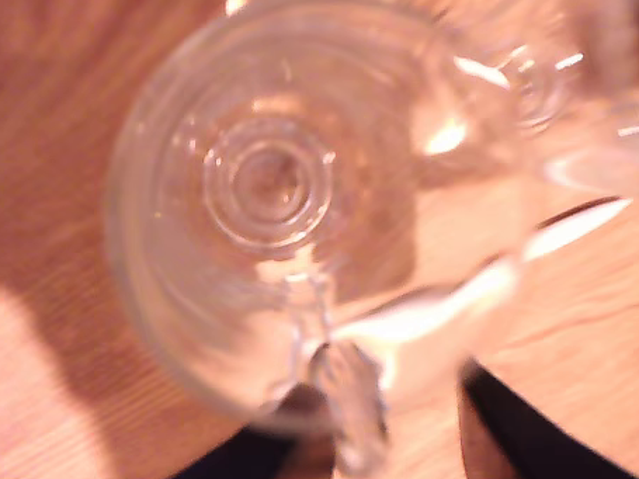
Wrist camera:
How far away does pixel column 47, row 99 sit from the point where this was shot? I need it in cm. Round it. Answer in JSON.
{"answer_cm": 19}
Please report the distance between the lens and pixel column 195, row 159. I need it in cm. Round it. Answer in JSON.
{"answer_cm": 20}
depth of pixel column 181, row 17
I need it in cm. Round it. Answer in JSON.
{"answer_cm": 19}
Along the viewing direction, how far away is pixel column 631, row 153? I need it in cm. Round it. Answer in JSON.
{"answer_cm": 22}
Looking at this photo, what's the depth of pixel column 212, row 141? I need it in cm. Round it. Answer in JSON.
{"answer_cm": 19}
Report the depth value at pixel column 584, row 186. I need it in cm. Round it. Answer in JSON.
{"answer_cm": 22}
Measure pixel column 584, row 186 to pixel column 195, row 159, straight line. I need it in cm. Round it. Answer in JSON.
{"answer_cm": 13}
